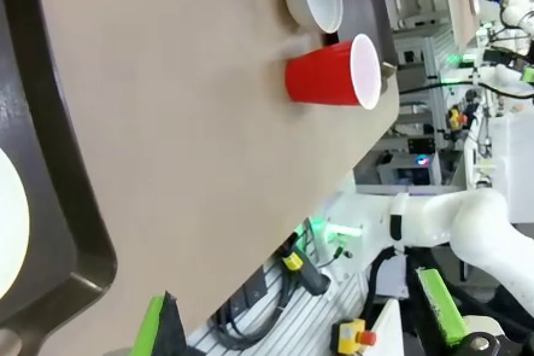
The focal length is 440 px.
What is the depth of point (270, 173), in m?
0.551
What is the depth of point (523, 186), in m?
2.086
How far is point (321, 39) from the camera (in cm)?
68.8
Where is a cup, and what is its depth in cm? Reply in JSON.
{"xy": [339, 74], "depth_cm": 53.4}
